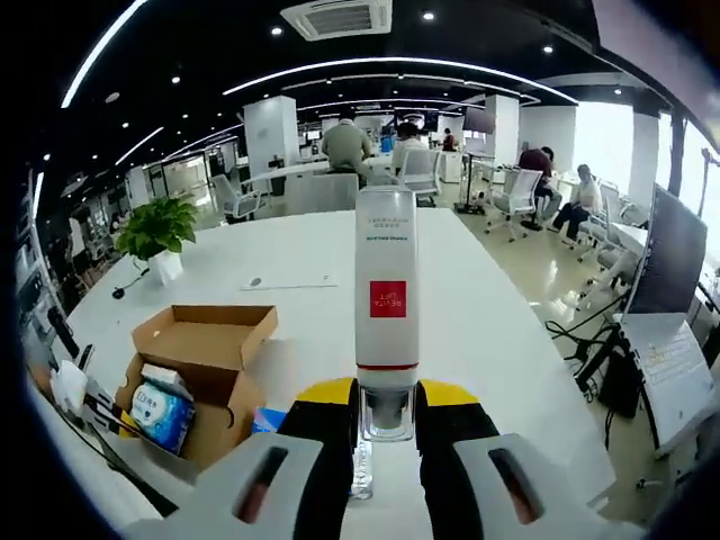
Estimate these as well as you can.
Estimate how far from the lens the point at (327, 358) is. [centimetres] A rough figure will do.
40 centimetres
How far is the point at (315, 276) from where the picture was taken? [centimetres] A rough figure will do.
63 centimetres
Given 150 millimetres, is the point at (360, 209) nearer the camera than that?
yes
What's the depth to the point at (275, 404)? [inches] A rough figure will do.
12 inches
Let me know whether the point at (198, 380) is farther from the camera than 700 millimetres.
no
